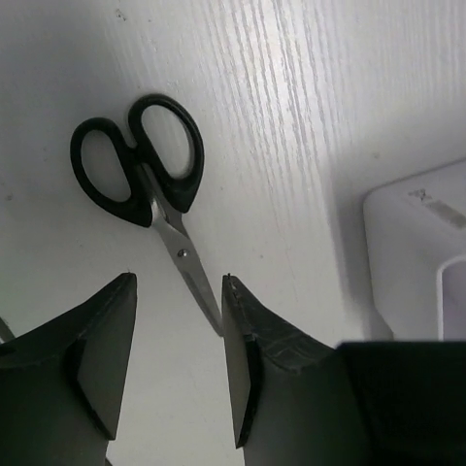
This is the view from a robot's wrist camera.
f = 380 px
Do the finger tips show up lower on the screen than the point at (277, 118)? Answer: Yes.
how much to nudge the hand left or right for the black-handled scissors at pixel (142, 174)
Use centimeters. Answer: It comes to 1.9 cm left.
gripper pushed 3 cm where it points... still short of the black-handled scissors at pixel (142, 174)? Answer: yes
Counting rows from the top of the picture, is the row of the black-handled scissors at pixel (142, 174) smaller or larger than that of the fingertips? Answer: The row number is smaller for the black-handled scissors at pixel (142, 174).
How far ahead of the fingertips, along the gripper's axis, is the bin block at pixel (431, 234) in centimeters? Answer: About 2.2 cm, forward only.
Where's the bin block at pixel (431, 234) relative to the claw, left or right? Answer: Confirmed: right.
